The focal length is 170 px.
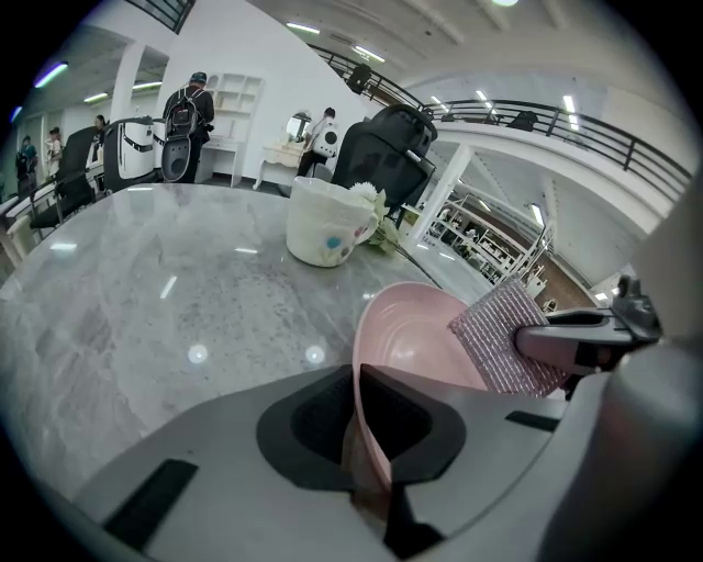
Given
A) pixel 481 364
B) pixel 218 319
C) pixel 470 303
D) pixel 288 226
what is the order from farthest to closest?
pixel 470 303 > pixel 288 226 > pixel 481 364 > pixel 218 319

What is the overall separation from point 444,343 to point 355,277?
0.453ft

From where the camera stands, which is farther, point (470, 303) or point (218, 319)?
point (470, 303)

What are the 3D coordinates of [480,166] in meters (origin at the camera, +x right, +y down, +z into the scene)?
(2.895, -2.720, 2.780)

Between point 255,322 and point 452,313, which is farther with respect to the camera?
point 452,313

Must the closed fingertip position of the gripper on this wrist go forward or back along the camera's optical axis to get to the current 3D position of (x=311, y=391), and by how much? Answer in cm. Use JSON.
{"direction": "back", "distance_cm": 3.9}

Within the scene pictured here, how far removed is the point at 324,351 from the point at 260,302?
0.232 ft

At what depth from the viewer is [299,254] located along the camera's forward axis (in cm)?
19.3

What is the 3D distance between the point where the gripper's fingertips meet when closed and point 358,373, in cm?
1.1

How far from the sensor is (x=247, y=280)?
14.6 centimetres

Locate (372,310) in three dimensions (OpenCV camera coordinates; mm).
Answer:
(16, 23, 145)

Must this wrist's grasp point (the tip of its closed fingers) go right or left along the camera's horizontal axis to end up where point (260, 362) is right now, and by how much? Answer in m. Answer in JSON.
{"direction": "left", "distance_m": 0.073}

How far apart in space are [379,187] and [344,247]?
623 millimetres

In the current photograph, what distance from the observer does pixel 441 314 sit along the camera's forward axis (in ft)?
0.661

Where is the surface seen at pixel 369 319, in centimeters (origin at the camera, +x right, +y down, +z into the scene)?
(1.3, 3.1, 14.1)

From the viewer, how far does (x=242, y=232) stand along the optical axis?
199 millimetres

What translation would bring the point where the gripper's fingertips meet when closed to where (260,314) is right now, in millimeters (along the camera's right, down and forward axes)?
(-86, -28, 17)

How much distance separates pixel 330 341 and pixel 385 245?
0.224m

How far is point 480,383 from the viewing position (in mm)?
143

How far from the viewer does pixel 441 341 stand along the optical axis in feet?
0.567

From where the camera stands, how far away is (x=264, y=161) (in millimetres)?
2272

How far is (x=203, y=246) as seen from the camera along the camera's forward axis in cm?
15.1

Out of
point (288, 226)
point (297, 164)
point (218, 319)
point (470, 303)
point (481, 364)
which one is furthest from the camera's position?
point (297, 164)

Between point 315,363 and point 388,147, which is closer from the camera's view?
point 315,363

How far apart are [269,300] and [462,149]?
386.7 centimetres

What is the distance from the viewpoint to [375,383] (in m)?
0.089

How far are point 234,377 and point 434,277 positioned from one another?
1.215 feet
